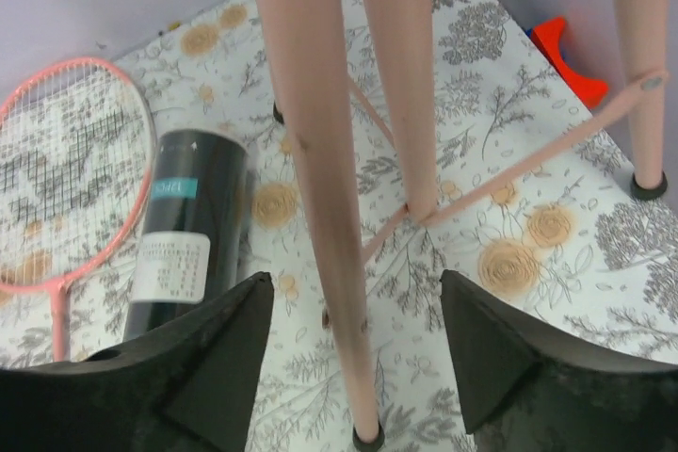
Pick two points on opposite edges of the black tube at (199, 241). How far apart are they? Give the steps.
Real size ≈ 6.1 cm
Edge pixels: (142, 232), (237, 247)
Apparent size = √((237 − 142)² + (247 − 232)²) = 96 px
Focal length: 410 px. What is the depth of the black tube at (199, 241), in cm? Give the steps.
Depth = focal length × real size / apparent size = 410 × 6.1 / 96 = 26.1 cm
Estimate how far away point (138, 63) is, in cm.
40.4
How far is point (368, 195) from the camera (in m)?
0.312
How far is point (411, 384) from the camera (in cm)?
26.4
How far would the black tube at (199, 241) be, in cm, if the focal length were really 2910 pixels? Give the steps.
Depth = focal length × real size / apparent size = 2910 × 6.1 / 96 = 184.9 cm
